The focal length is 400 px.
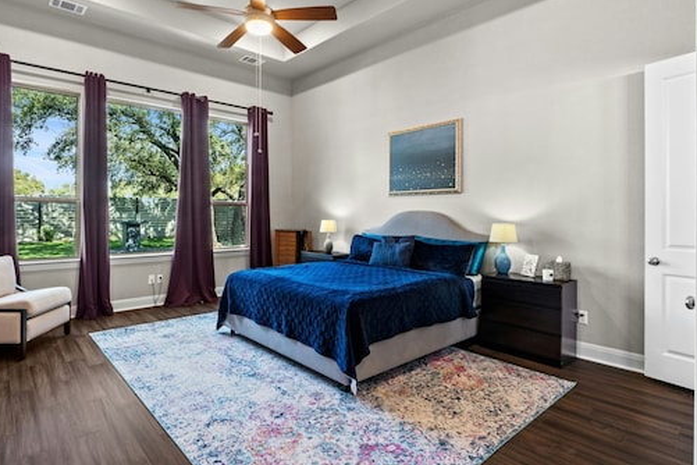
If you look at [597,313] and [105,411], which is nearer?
[105,411]

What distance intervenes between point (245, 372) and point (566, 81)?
3706 millimetres

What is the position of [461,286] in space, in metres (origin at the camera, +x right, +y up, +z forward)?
(0.97, -0.47, 3.61)

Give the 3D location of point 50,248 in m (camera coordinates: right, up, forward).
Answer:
(-3.45, -0.18, 4.34)

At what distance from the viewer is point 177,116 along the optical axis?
5.31 m

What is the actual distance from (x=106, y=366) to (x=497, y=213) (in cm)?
384

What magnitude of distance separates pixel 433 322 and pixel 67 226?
4262mm

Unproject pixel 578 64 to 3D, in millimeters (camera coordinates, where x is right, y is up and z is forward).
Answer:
(1980, 1463, 3651)

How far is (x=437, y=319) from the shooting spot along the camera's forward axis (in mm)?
3341

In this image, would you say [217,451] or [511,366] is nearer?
[217,451]

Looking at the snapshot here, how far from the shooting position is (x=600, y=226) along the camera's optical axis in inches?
140

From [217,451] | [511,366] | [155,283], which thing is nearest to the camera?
[217,451]

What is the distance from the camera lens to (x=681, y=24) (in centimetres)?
314

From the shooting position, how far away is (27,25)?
4.02 metres

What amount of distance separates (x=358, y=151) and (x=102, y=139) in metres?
3.24

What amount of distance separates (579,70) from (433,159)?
1575 mm

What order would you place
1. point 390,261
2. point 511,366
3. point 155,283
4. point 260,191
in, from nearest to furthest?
point 511,366
point 390,261
point 155,283
point 260,191

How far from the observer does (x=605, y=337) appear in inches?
139

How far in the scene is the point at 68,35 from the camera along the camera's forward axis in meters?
4.30

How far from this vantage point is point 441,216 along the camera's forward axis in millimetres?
4547

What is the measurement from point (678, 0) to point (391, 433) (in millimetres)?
3683

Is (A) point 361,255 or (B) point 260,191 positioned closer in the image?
(A) point 361,255

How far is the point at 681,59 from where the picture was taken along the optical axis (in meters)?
2.97
